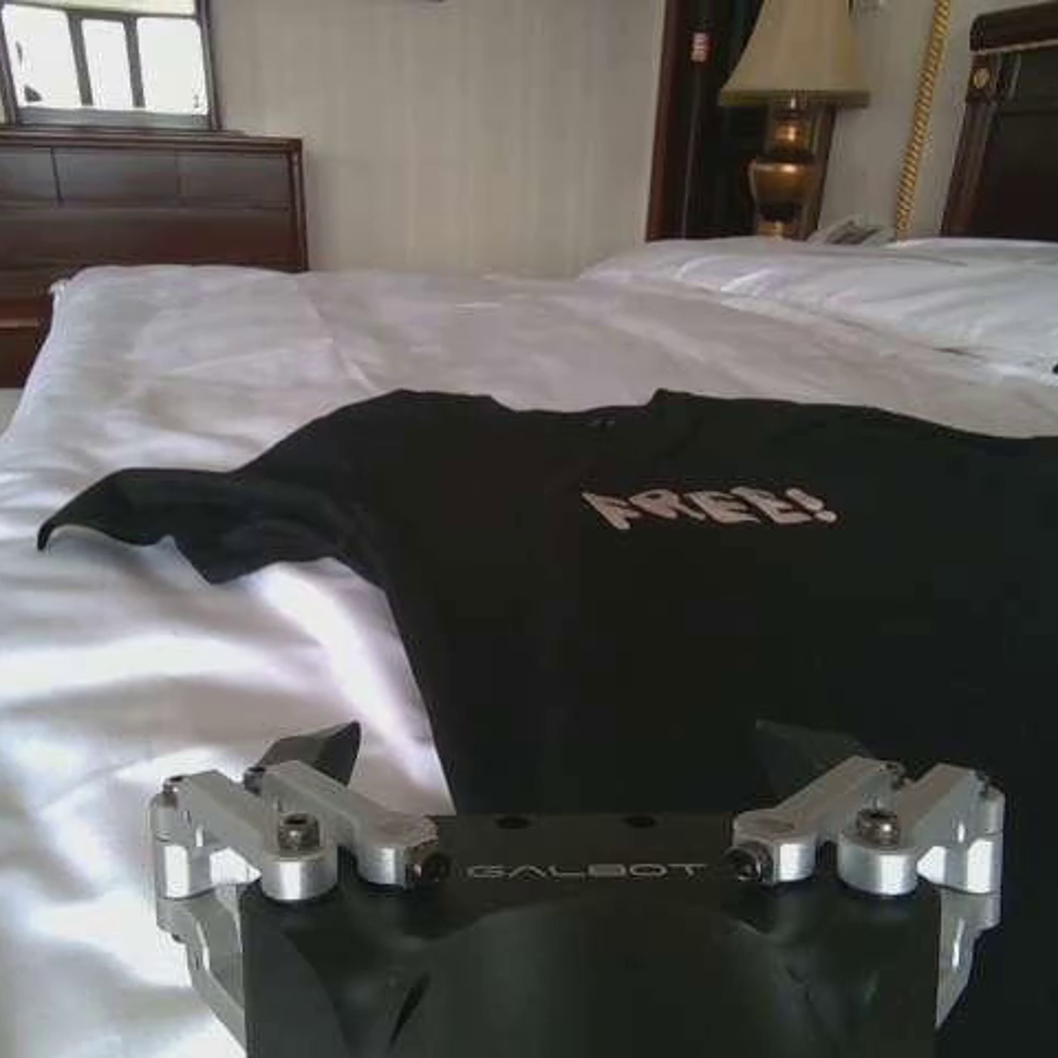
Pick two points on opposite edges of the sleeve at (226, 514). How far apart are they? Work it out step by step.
Real size ≈ 16.8 cm
Opposite edges: (38, 544), (354, 495)
Size in pixels = √((354 − 38)² + (544 − 495)²) = 320 px
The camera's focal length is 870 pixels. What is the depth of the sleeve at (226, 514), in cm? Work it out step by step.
Distance from the camera = focal length × real size ÷ size in pixels = 870 × 16.8 ÷ 320 = 45.7 cm
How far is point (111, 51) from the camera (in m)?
2.959
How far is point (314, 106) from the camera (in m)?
3.278
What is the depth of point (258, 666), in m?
0.368
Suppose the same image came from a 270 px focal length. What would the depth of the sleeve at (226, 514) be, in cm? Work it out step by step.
Distance from the camera = focal length × real size ÷ size in pixels = 270 × 16.8 ÷ 320 = 14.2 cm
